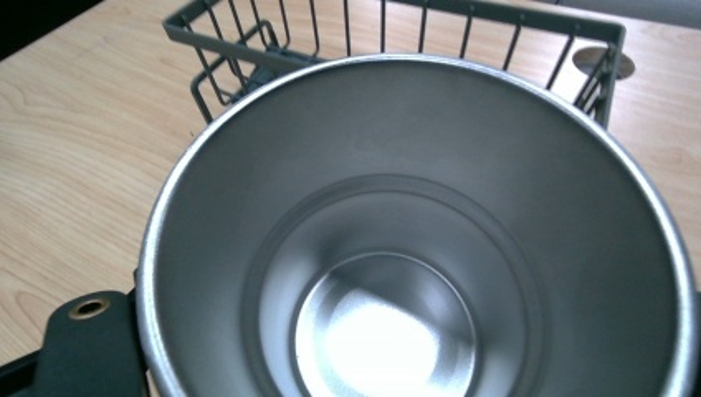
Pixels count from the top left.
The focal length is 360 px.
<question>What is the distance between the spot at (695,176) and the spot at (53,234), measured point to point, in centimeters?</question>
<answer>44.9 centimeters</answer>
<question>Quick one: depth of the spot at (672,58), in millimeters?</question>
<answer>315 millimeters</answer>
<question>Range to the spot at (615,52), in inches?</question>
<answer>6.5 inches</answer>
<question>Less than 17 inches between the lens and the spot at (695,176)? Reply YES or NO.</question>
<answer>YES</answer>
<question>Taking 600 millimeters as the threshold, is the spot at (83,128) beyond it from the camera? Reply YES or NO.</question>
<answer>NO</answer>
